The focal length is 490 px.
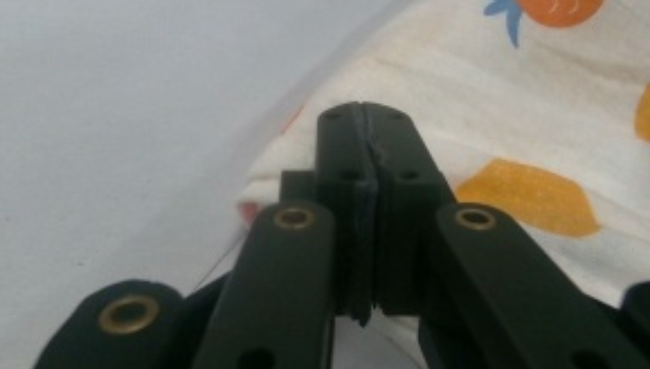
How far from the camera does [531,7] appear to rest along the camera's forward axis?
0.13m

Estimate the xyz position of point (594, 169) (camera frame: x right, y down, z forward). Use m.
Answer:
(0.065, -0.003, 0.116)

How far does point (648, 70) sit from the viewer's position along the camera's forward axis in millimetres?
135

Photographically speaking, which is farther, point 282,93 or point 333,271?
point 282,93

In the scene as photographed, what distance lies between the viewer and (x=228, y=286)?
61mm

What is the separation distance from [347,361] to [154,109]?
0.08m

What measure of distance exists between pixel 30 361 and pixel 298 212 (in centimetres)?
6.1

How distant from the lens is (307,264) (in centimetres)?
6.5

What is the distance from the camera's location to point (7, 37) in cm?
12.2

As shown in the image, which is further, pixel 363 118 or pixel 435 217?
pixel 363 118

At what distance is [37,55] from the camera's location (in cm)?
12.1

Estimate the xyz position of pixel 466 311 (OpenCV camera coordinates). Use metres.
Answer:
(0.018, 0.017, 0.063)

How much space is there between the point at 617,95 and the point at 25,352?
150 mm

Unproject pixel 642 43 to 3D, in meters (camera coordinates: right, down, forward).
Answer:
(0.090, -0.040, 0.138)

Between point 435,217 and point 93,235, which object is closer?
point 435,217

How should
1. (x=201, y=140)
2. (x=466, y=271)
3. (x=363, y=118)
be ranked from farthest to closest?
(x=201, y=140)
(x=363, y=118)
(x=466, y=271)

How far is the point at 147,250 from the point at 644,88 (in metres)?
0.13

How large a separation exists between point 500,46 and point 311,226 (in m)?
0.08

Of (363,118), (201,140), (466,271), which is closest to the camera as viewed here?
(466,271)

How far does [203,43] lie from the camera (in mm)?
133

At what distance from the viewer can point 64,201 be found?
0.349ft

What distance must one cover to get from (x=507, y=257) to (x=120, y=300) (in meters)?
0.05

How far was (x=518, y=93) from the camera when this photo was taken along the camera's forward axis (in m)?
0.12
